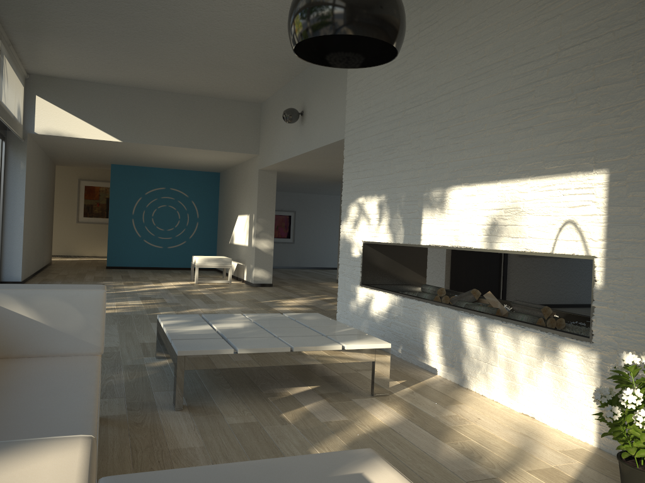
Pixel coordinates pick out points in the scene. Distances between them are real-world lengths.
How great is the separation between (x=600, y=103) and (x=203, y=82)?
645cm

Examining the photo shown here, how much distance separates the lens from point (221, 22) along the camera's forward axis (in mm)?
5726

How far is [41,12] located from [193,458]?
518 cm

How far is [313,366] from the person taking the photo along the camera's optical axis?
390 centimetres

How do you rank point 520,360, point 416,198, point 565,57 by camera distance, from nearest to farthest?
1. point 565,57
2. point 520,360
3. point 416,198

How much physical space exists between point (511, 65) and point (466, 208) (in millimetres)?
899

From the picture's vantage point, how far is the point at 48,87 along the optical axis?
8129 mm

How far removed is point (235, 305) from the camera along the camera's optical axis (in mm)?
6908

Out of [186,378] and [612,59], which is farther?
[186,378]

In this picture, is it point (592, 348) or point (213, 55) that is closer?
point (592, 348)

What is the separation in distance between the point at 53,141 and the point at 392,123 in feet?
20.9

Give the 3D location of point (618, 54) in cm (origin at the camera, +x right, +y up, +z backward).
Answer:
(135, 82, -255)

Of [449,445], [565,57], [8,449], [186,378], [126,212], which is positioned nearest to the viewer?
[8,449]

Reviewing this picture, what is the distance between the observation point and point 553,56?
2921mm

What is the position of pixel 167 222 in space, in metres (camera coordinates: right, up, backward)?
(-3.35, 0.26, -12.10)

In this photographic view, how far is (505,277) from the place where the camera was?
7.77 m

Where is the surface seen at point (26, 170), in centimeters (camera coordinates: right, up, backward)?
(-427, 92, -805)

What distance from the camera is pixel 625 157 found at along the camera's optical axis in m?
2.49

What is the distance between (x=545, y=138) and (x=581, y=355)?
1.13 m

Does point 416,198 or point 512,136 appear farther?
point 416,198

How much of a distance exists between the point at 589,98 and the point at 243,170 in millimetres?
8124

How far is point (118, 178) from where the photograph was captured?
1172 cm

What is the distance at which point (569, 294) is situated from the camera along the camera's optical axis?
822 cm
